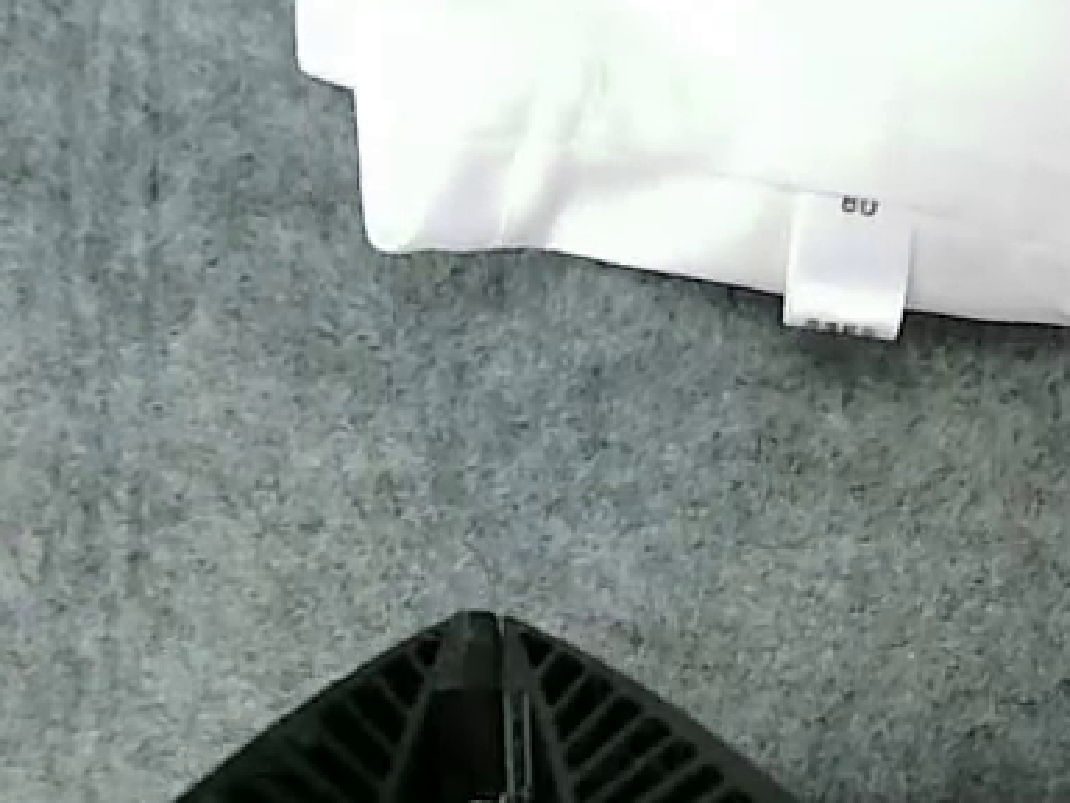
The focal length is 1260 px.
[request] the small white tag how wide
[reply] Best guess: 0.6 inches.
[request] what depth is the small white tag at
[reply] It's 6.4 inches away.
